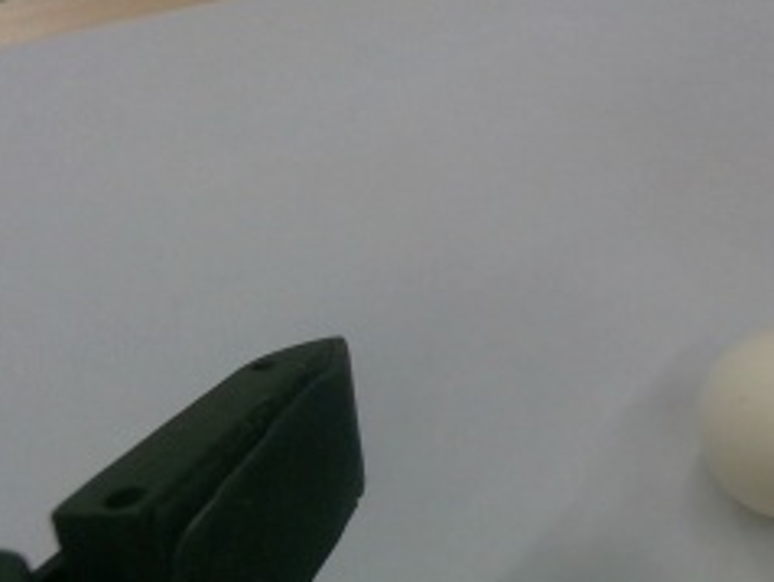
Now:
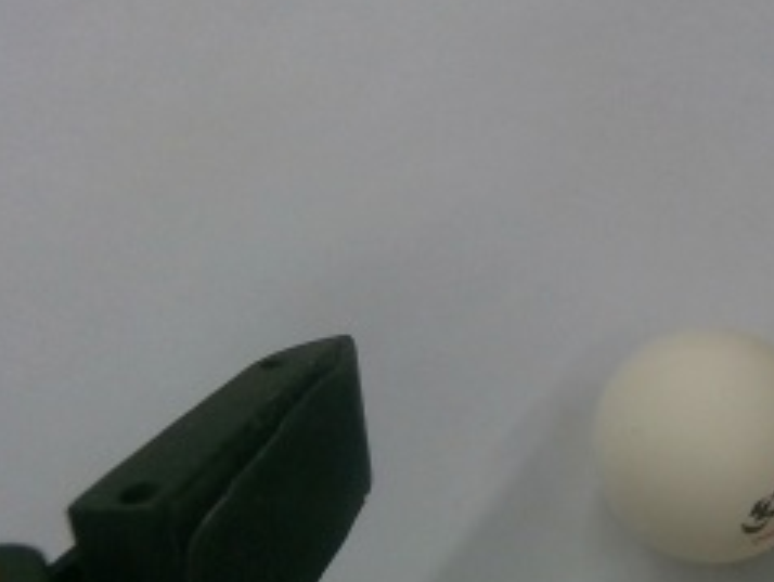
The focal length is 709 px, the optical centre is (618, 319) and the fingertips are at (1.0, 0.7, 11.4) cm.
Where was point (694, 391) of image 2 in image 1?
out of view
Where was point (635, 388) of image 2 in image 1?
[737, 370]
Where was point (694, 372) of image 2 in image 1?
out of view
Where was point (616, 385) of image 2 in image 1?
[716, 372]
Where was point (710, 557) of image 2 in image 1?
out of view
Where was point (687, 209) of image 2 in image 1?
[760, 249]
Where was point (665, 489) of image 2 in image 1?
[762, 447]
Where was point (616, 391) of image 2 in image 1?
[717, 377]
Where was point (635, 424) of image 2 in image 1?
[741, 394]
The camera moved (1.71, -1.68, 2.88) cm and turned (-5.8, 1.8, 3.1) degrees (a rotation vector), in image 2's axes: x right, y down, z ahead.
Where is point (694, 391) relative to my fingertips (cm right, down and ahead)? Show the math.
Same point in image 1: out of view, so can't triangulate
Estimated depth ≈ 10.9 cm
Right of the camera = (x − centre x) × depth / focal length = (694 − 618) × 10.9 / 709 = 1.2 cm
Down from the camera = (y − centre y) × depth / focal length = (391 − 319) × 10.9 / 709 = 1.1 cm
From the fingertips = (right, down, depth) − fingertips = (1.2, 1.1, 10.9) − (1.0, 0.7, 11.4) = (0.2, 0.4, -0.5) cm
Would closing now pinch that exact spot? yes
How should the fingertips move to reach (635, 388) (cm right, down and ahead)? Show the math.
Same point in image 1: (737, 370)
Lens distortion: small
Corrected for the turn = (737, 370) rotated by (5.8, -1.8, -3.1) degrees = (715, 292)
Shift in y = 292 − 388 = -96 px
Pixels from centre = 292 − 319 = -27 px
Depth = (focal length × move down − pixels from centre × move ahead) / shift = (709 × (-1.68) − (-27) × 2.88) / (-96) = (-1191.12 − (-77.76)) / (-96) = -1113.36 / (-96) = 11.6 cm
Right of the camera = (x − centre x) × depth / focal length = (635 − 618) × 11.6 / 709 = 0.3 cm
Down from the camera = (y − centre y) × depth / focal length = (388 − 319) × 11.6 / 709 = 1.1 cm
From the fingertips = (right, down, depth) − fingertips = (0.3, 1.1, 11.6) − (1.0, 0.7, 11.4) = (-0.7, 0.4, 0.2) cm
Would closing now pinch that exact spot? yes
